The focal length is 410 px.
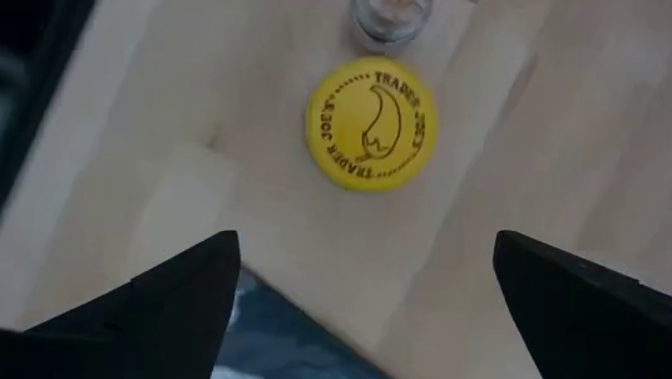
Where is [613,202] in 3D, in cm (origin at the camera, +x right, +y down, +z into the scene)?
(18.5, 0.9, 27.3)

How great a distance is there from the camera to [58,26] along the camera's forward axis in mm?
236

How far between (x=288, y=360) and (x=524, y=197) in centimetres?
18.6

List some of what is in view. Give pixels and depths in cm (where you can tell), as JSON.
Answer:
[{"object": "yellow-lidded dark jar", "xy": [371, 123], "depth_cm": 14.6}, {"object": "small cork-topped glass jar", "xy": [390, 1]}]

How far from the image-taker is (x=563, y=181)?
269 mm

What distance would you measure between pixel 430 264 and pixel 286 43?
0.169 m

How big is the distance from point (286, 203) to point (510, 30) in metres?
0.180

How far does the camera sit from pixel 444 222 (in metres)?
0.266

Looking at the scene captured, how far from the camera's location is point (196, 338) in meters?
0.080

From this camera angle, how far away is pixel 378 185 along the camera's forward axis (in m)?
0.149

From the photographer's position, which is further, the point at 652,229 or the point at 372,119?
the point at 652,229

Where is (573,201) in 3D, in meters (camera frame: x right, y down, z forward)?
(0.157, 0.008, 0.271)

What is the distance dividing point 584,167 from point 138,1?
0.992 feet

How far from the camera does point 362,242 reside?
0.865 feet

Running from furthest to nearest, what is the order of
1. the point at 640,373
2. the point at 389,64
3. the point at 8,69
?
1. the point at 8,69
2. the point at 389,64
3. the point at 640,373

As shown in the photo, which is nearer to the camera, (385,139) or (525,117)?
(385,139)

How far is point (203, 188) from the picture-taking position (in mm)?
253

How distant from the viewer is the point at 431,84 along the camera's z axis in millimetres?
256
